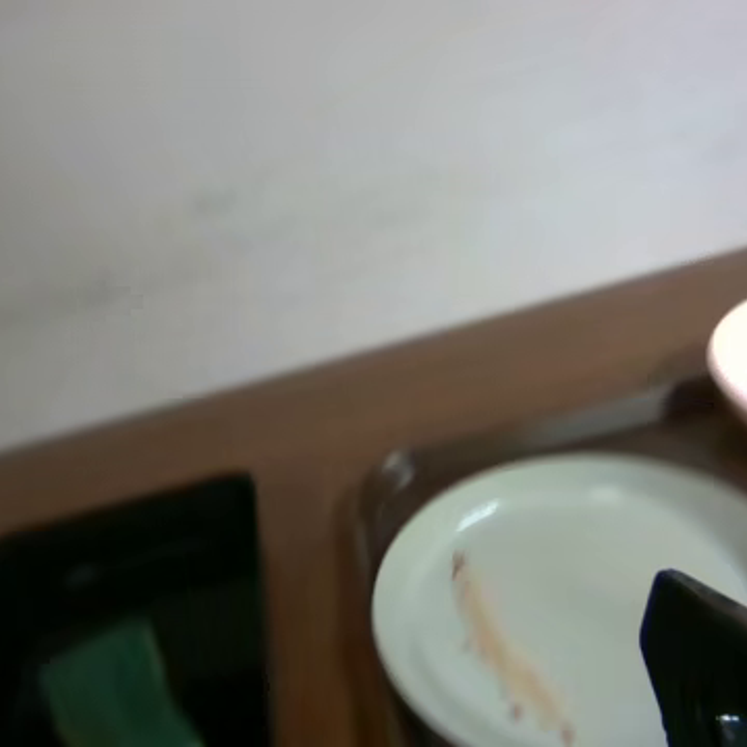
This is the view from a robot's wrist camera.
### How much should the claw move across and up or down to aim at the green sponge, in inches? Answer in JSON. Use signs: + is right and down.
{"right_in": -3.8, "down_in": 7.5}

### left/right distance from the fingertips to the streaked round white plate located at (567,528)
(Unit: inches) Answer in JSON. Use signs: + is right.
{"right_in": 5.3}

### How far does the hand need to go straight ahead to be even with the streaked round white plate located at (567,528), in inches? Answer in JSON.
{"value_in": 8.4}

### Distance from the jaw tips to the green sponge along the approach axis, in inches? Answer in JSON.
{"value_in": 5.6}

